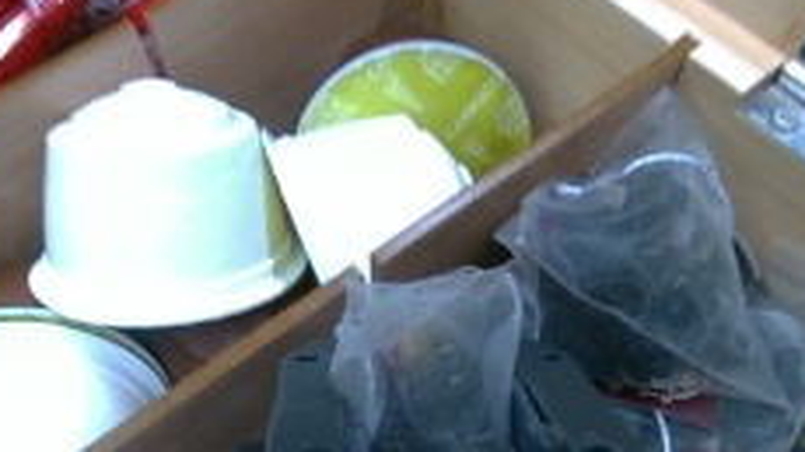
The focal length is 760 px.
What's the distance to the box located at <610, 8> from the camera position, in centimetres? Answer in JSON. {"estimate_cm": 13.6}
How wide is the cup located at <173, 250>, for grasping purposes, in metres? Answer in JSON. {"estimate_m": 0.042}
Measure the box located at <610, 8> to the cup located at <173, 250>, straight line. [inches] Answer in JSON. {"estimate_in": 3.5}
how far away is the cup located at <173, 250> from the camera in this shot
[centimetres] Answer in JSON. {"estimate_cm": 12.9}
